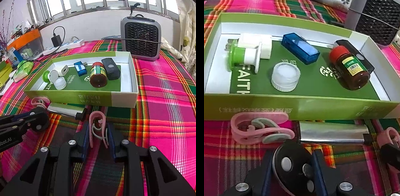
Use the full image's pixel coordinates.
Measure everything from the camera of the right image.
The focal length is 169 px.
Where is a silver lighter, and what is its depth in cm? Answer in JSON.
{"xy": [332, 133], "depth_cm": 14.5}
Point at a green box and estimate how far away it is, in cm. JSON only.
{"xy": [292, 107], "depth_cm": 13.5}
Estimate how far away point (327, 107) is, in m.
0.142
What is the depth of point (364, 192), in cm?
6.9
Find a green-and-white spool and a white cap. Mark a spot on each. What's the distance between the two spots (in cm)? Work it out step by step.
Green-and-white spool: pixel (243, 56), depth ~ 15.5 cm
White cap: pixel (286, 73), depth ~ 16.1 cm
Offset in the image plane ~ 4.5 cm
Depth offset = 16.1 - 15.5 = 0.6 cm
Total distance = sqrt(offset in the image plane**2 + depth offset**2) = sqrt(4.5**2 + 0.6**2) = 4.5 cm
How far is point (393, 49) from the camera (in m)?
0.353
